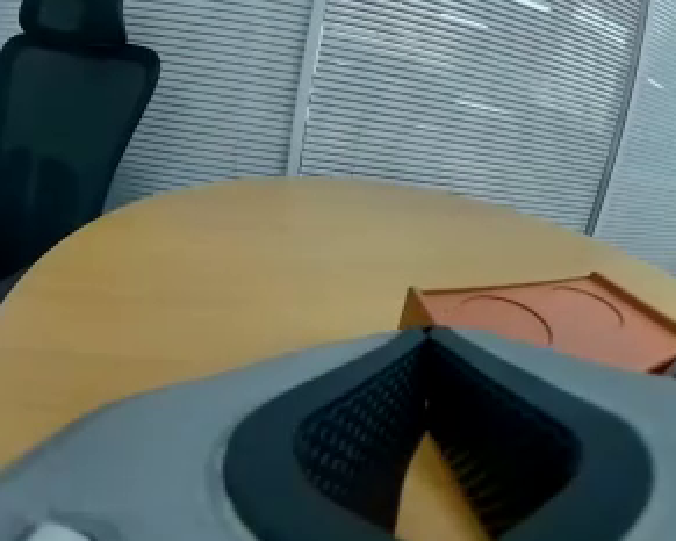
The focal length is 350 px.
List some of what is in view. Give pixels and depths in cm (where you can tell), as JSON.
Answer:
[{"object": "chair", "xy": [49, 177]}, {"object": "box", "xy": [544, 316], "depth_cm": 29.7}]

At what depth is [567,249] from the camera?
0.621 meters

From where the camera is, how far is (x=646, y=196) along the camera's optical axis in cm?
106.4

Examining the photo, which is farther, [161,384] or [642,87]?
[642,87]

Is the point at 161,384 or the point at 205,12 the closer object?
the point at 161,384

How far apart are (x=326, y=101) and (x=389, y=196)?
1.168ft

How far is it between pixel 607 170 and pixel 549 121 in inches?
13.41

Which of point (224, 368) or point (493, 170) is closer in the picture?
point (224, 368)

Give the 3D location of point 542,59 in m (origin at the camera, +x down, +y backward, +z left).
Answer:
(-0.637, -0.820, -0.620)

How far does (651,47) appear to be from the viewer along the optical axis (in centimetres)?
75.4

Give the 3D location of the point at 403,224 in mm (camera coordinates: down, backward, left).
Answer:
(-85, -655, -120)

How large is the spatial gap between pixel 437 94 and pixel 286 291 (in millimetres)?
781

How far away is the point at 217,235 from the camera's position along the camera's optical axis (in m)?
0.526

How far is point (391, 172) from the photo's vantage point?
1021 mm

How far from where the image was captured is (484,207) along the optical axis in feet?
2.693

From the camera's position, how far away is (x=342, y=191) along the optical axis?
0.787 m

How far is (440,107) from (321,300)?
2.529ft

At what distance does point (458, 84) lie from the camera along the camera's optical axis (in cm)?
87.8
